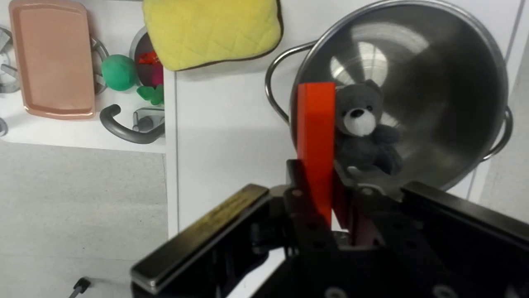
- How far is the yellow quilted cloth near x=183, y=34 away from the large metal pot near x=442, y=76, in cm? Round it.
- About 16 cm apart.
